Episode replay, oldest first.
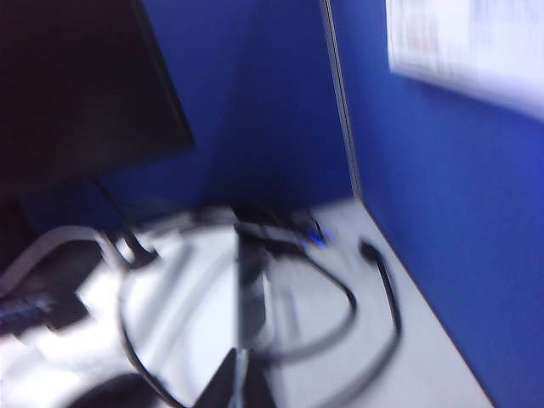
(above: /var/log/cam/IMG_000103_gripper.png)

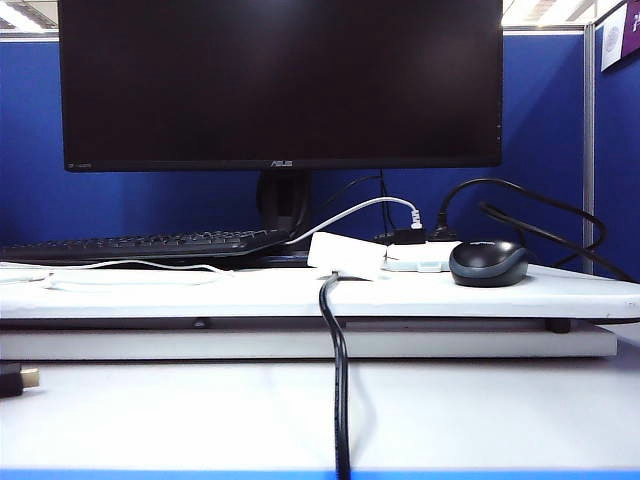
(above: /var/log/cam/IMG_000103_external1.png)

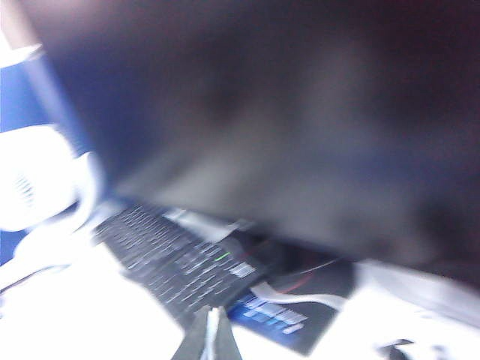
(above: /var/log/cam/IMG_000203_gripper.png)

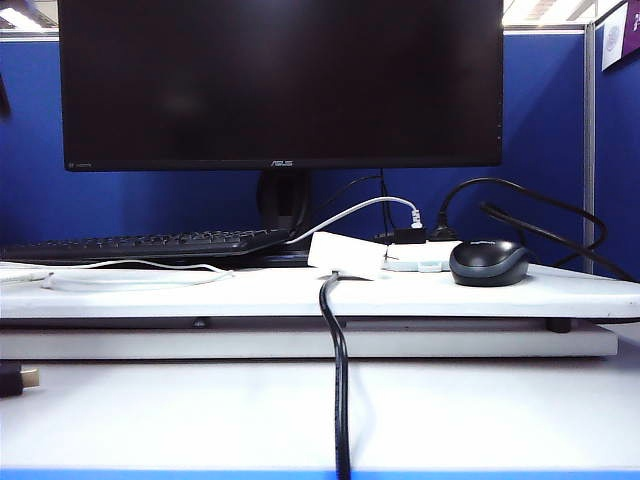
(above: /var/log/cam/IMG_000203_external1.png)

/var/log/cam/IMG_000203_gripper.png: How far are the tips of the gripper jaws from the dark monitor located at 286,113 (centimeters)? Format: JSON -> {"value_cm": 26.4}
